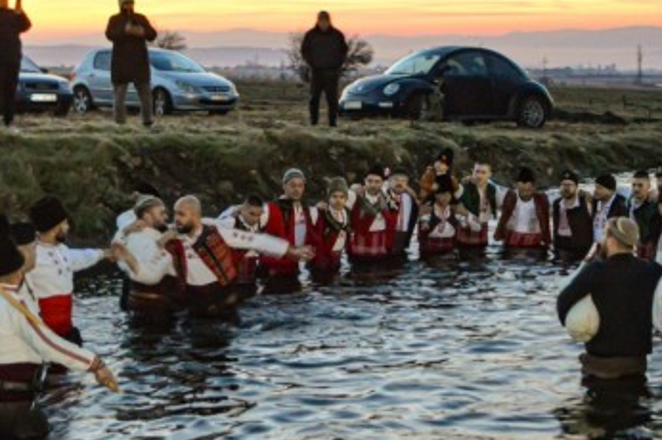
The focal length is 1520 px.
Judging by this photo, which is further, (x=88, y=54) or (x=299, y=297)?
(x=88, y=54)

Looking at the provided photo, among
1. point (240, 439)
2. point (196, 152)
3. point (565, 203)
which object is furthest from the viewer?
point (196, 152)

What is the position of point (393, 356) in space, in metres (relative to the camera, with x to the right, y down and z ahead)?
(0.66, 1.46, 16.21)

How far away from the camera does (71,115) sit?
1392 inches

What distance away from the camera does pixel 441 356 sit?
53.3ft

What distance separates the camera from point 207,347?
54.1 feet

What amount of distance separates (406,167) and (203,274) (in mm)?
14353

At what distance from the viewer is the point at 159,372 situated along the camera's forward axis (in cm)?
1531

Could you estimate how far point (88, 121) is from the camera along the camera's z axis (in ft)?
101

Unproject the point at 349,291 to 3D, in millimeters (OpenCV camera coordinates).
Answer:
(243, 961, 20375)

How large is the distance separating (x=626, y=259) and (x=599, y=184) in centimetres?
902

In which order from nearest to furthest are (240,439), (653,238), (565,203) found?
1. (240,439)
2. (653,238)
3. (565,203)

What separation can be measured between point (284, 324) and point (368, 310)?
1423 mm

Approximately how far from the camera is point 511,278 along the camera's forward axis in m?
21.6

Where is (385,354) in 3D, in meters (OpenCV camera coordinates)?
(0.58, 1.45, 16.32)

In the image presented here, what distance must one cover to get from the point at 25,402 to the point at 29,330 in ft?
2.33

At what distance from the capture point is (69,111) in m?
36.5

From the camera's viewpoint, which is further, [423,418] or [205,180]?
[205,180]

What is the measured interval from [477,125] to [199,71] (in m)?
7.14

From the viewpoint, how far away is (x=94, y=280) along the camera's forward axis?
21.4 metres

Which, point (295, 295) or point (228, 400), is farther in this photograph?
point (295, 295)

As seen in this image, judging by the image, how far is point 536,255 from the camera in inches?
933

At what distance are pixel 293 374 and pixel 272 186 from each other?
13.0 metres
